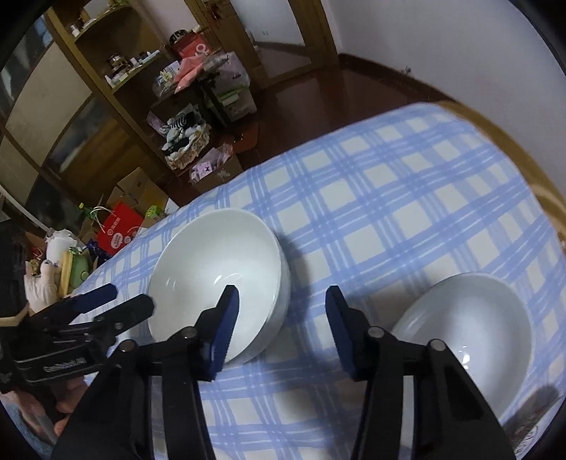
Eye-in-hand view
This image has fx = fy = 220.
(1) Which is further into the scene, the large white bowl at pixel [212, 276] or the point at [342, 64]?
Solution: the point at [342, 64]
(2) Find the depth of the point at [229, 150]. Measure in millimetres.
Solution: 920 millimeters
(3) How far into the scene is the point at [359, 174], counting from the camera? Measure in millimetres.
Solution: 211 millimeters
(4) how far apart the point at [359, 174] and the large white bowl at pixel [212, 276]
Measure in millimetres.
Solution: 181 millimeters
(5) Verify: the point at [185, 316] has smaller depth from the camera than the point at [162, 326].
Solution: no
(6) How far does the camera sit from the point at [172, 66]? Measure in millimetres.
Solution: 720 millimeters
